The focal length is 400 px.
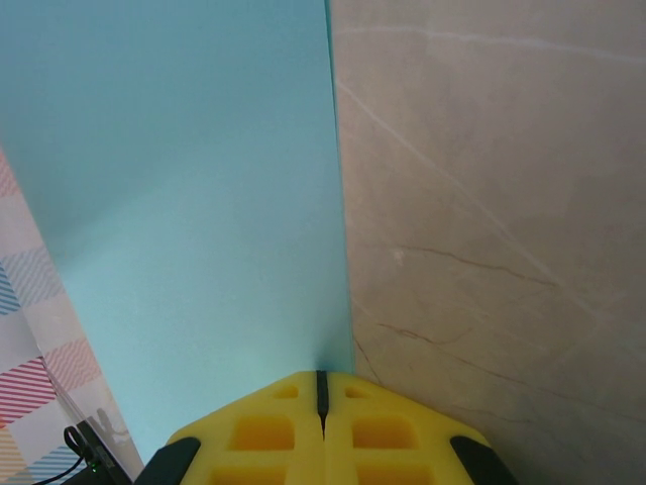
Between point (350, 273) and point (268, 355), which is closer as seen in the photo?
point (350, 273)

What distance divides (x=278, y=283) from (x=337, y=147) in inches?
1.36

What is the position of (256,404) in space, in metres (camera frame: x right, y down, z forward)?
(-0.011, 0.030, 0.074)

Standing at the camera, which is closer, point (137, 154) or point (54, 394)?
point (137, 154)

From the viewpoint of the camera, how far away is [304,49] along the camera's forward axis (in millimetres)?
63

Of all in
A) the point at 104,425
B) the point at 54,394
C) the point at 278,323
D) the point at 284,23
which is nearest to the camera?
the point at 284,23

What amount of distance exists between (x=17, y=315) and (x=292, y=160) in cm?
74.2

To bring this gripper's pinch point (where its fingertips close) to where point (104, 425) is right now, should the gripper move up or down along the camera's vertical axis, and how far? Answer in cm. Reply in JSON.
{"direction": "down", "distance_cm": 15.2}

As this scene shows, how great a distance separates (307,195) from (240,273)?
0.030 m

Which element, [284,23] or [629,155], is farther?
[284,23]

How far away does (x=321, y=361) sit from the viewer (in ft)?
0.293

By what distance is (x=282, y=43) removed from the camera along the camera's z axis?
2.54 inches

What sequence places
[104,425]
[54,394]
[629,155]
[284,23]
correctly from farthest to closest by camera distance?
[54,394]
[104,425]
[284,23]
[629,155]

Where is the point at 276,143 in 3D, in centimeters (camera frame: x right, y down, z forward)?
(-0.8, -1.8, 7.3)

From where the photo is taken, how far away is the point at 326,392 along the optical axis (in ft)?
0.257

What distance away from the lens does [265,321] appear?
0.095m

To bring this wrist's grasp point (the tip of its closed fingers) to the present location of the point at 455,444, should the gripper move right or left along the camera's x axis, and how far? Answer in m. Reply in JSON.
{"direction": "right", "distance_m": 0.020}

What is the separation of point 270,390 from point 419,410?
2.9 centimetres

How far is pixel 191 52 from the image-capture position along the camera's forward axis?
0.077 m

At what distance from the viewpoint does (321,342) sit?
0.087 meters

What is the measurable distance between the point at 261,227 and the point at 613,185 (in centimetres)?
6.0

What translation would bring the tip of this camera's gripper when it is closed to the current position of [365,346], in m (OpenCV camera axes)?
(0.008, -0.015, -0.013)

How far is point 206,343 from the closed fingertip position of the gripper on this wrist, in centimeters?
4.1

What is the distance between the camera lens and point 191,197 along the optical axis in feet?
0.307

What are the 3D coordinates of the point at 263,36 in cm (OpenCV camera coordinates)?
(-0.9, -3.5, 6.6)

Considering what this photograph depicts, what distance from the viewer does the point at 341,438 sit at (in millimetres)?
63

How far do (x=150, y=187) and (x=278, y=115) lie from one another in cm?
4.8
